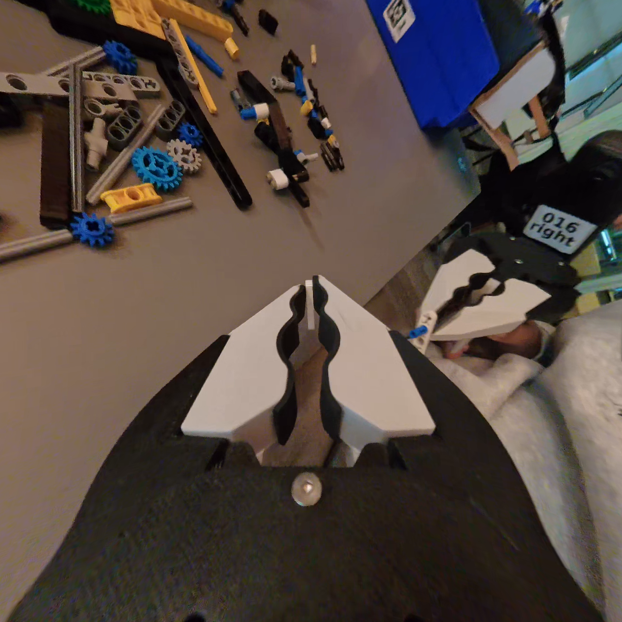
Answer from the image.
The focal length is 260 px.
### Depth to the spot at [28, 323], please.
95 mm.

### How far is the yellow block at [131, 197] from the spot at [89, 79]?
57 mm.

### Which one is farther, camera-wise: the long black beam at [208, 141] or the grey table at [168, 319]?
The long black beam.

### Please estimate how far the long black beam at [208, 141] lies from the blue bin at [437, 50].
370 mm.

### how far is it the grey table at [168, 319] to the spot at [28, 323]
46 mm.

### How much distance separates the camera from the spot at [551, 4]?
1456 mm.

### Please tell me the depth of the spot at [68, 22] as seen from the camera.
117 mm.

